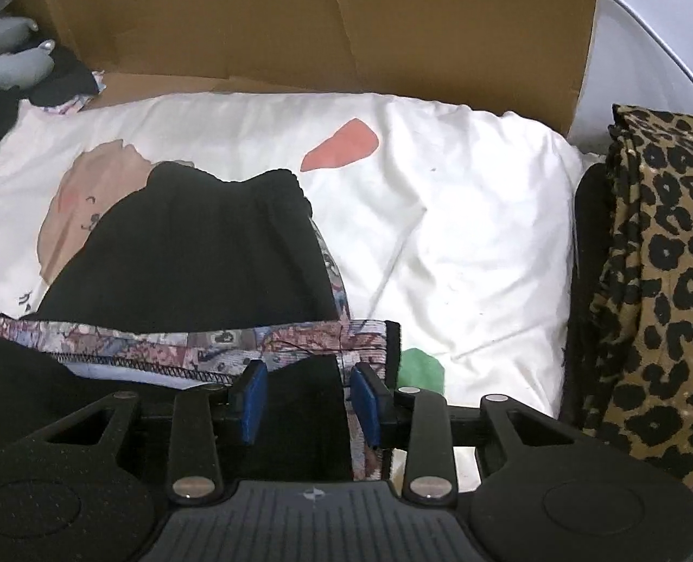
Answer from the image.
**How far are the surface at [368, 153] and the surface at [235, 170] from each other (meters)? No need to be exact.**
0.12 metres.

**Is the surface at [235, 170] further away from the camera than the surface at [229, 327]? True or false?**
True.

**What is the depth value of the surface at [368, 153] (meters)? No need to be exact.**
0.34 metres.

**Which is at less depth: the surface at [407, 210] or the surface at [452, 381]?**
The surface at [452, 381].

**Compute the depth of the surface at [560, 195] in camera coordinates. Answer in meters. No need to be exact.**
0.27 metres.

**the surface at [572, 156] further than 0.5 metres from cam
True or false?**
False.

